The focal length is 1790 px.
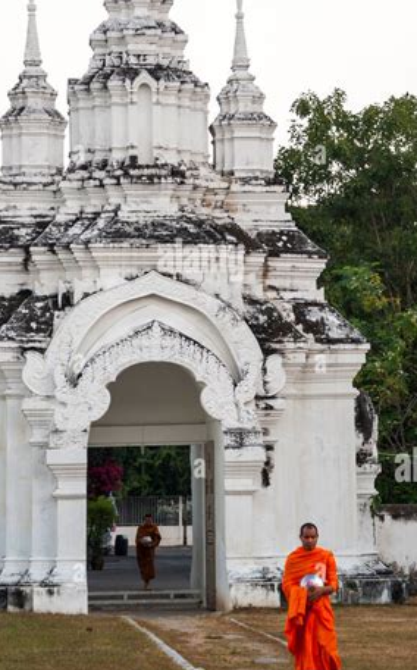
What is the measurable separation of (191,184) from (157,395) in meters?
3.51

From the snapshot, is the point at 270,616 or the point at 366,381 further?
the point at 366,381

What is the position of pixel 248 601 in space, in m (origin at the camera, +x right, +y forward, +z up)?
(0.56, 25.04, -3.71)

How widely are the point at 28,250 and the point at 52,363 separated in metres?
3.11

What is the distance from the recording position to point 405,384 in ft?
150

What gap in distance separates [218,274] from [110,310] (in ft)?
5.69

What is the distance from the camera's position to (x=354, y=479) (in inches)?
1059

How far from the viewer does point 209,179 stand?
91.0 feet

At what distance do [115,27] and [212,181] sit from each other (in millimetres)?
3104

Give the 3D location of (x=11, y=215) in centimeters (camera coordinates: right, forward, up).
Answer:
(-313, 2834, 189)

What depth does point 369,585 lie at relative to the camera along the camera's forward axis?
26.3 m

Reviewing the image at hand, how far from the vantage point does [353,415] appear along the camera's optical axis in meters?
27.1

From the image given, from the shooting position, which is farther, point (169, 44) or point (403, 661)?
point (169, 44)

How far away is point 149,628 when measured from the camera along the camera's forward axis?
23.0m

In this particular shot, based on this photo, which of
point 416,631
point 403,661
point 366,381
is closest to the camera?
point 403,661

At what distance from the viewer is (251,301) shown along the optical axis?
88.3ft

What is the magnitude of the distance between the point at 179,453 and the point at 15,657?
36.6 m

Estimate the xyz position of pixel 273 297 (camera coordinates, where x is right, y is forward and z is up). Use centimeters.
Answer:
(102, 2812, 59)

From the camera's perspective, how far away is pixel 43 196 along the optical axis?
93.9 feet

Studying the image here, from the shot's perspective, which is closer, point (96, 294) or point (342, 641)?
point (342, 641)

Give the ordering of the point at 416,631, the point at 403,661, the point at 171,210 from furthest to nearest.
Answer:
the point at 171,210
the point at 416,631
the point at 403,661

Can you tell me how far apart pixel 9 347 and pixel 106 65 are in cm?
527

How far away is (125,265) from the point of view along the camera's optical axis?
84.0 ft
